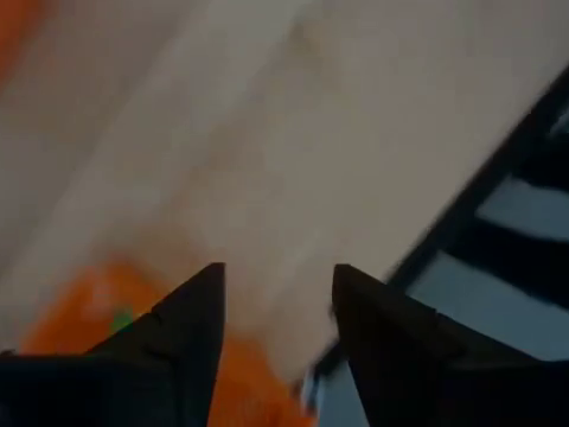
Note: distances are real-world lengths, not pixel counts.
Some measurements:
distance from the point at (498, 121) to the point at (205, 166) is roughly 189 mm
The depth of the point at (174, 352) is 59 mm.
From the point at (222, 71) to the point at (473, 178) it is 178 mm.
Going straight from the point at (139, 337) to the point at (204, 107) covers 169 mm.
Judging by eye, the point at (498, 121) is 259 mm from the camera.
Of the two, the point at (204, 107) and the point at (139, 337), the one nearest the camera is the point at (139, 337).
Of the point at (473, 178) and the point at (205, 166), the lower depth value goes to the point at (205, 166).
